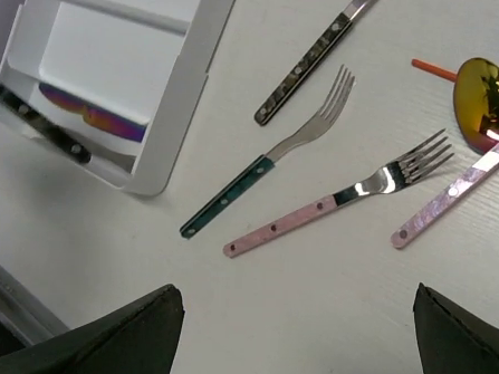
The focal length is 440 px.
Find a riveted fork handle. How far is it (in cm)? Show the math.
Pixel: (342, 24)
Endpoints: (257, 121), (348, 18)
Apparent size = sqrt((348 - 257)^2 + (121 - 18)^2) = 137 px
Actual size: about 11.3 cm
Depth = focal length * actual size / apparent size = 440 * 11.3 / 137 = 36.3 cm
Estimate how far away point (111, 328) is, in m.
0.10
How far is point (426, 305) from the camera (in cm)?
13.5
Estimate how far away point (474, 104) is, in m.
0.29
